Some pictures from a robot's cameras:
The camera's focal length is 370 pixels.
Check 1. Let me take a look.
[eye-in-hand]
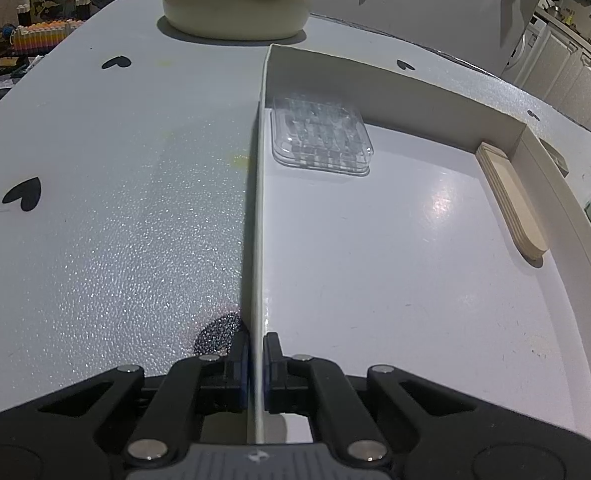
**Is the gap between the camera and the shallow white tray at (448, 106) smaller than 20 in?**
yep

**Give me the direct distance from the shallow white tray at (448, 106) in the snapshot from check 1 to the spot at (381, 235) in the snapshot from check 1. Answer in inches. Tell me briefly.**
Straight line: 6.4 in.

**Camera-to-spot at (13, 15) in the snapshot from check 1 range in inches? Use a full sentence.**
The camera is 22.6 in from the spot at (13, 15) in the snapshot from check 1.

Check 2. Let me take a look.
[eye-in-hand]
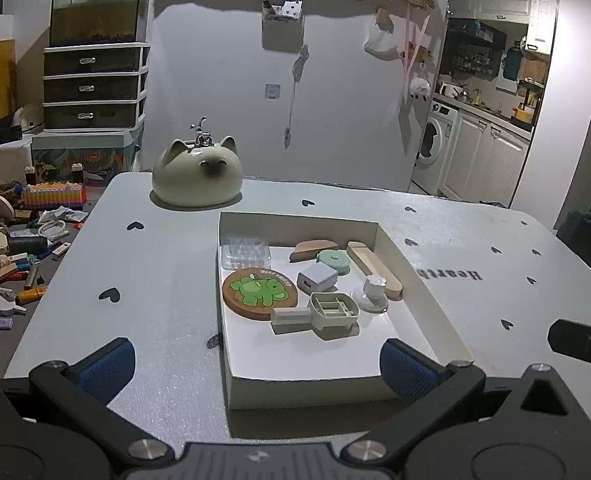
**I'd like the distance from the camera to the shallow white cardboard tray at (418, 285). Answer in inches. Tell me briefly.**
Depth: 19.0 in.

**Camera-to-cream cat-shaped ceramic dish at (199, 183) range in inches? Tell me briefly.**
Approximately 24.5 in.

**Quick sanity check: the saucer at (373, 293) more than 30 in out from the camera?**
nope

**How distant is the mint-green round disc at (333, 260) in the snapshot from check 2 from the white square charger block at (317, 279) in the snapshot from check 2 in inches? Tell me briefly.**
That's roughly 2.9 in.

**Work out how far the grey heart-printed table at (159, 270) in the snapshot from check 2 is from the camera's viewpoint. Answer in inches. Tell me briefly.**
That's 18.7 in.

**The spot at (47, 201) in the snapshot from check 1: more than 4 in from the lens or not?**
yep

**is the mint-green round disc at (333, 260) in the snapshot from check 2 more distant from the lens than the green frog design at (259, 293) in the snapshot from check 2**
yep

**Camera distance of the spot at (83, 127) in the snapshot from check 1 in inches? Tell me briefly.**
Close to 8.9 in.

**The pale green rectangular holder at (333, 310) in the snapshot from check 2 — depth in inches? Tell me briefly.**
About 17.7 in.

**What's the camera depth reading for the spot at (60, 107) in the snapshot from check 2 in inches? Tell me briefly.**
Maybe 36.7 in.

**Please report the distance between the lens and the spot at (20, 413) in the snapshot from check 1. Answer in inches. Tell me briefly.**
2.1 in or so.

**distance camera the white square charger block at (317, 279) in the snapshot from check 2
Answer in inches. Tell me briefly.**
Around 18.8 in.

